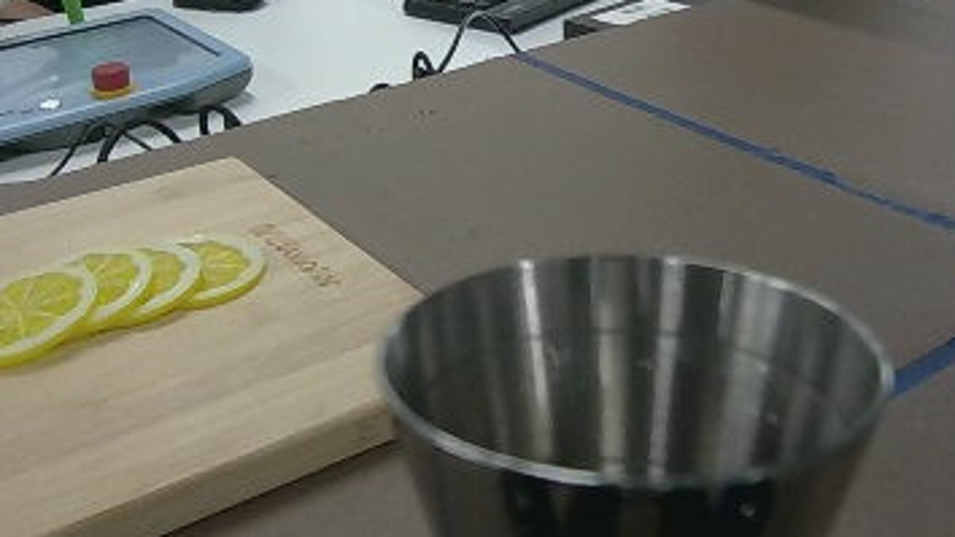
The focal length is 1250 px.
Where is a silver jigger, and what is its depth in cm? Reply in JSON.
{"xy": [635, 433], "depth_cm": 14.5}
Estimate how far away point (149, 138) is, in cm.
98.1
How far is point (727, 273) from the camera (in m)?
0.140
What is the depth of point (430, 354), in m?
0.131
